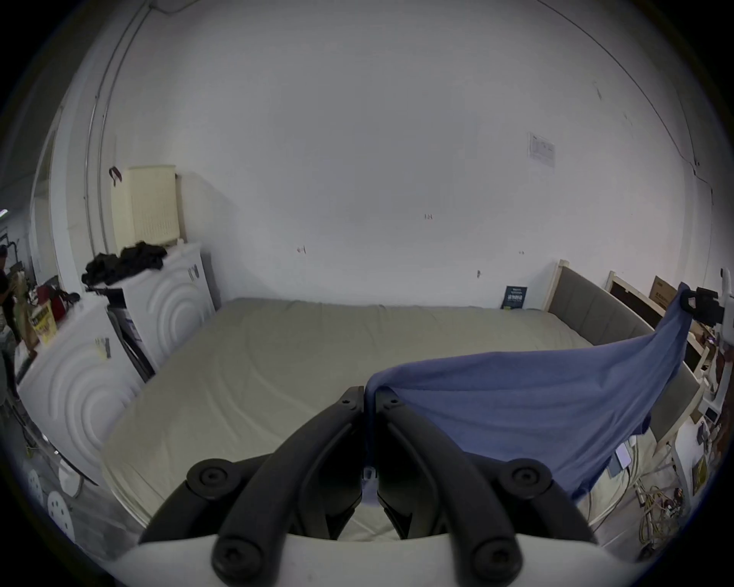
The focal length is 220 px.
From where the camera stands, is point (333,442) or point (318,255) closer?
point (333,442)

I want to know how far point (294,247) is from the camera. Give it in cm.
109.4

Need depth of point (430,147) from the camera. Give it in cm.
85.8

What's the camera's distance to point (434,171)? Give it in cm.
90.9

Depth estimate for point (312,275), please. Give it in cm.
116.1

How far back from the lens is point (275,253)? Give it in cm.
111.2

